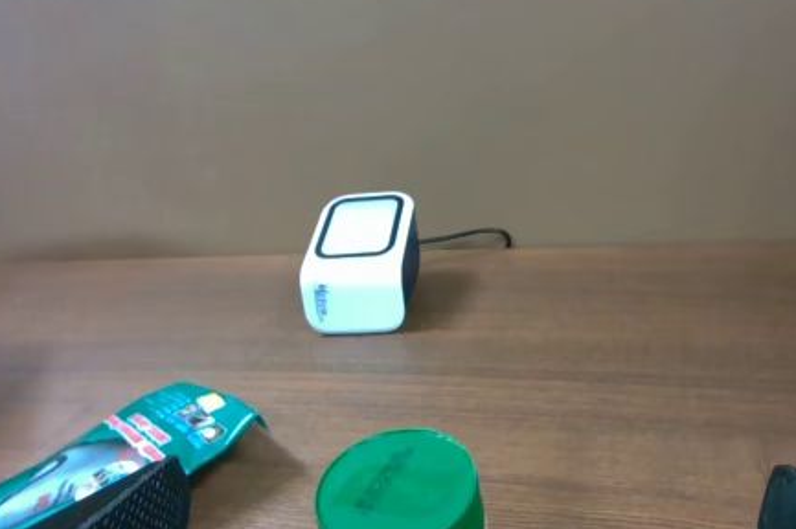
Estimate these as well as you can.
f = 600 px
**Question:** In a horizontally flipped copy of this photo, which side would the green-lidded jar be on compared with the teal packet at (188, 421), left or right?
A) right
B) left
**Answer:** B)

**Question:** Would the white barcode scanner take up more of the picture if it were relocated to the green-lidded jar's position?
A) yes
B) no
**Answer:** A)

**Question:** If the arm was aimed at the teal packet at (188, 421) but stopped at the green-lidded jar, on which side of its target did it miss, right or left?
A) left
B) right
**Answer:** B)

**Question:** If the white barcode scanner and the green-lidded jar swapped places, would the white barcode scanner end up closer to the camera than it is now?
A) yes
B) no
**Answer:** A)

